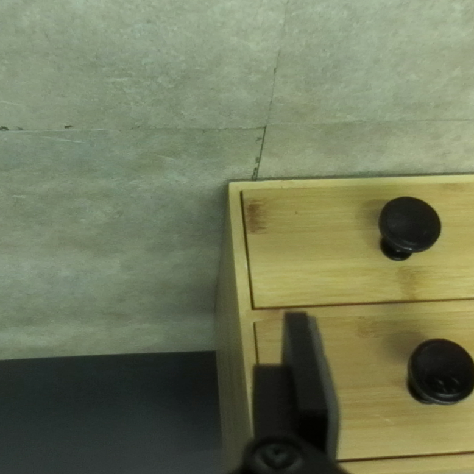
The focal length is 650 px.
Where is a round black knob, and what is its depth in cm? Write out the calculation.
Pixel: (407, 222)
Endpoints: (381, 237), (436, 212)
Span in pixels = √((436 - 381)² + (237 - 212)²) = 60 px
Real span ≈ 3.1 cm
Depth = focal length × real span / span in pixels = 650 × 3.1 / 60 = 33.6 cm
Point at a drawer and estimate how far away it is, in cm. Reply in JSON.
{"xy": [318, 264], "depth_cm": 33.0}
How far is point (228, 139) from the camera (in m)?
0.323
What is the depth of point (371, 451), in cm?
28.8
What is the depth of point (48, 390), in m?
0.592
